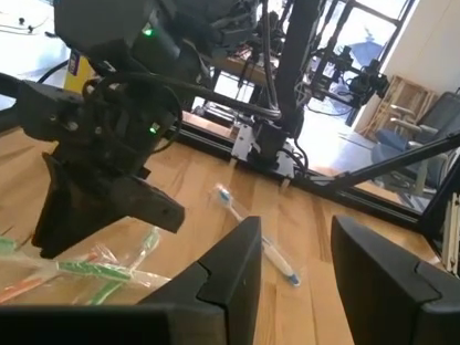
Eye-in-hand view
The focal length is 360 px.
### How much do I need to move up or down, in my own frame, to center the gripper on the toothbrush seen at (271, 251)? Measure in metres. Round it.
down: 0.21 metres

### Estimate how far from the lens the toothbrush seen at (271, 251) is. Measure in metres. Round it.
approximately 0.46 metres

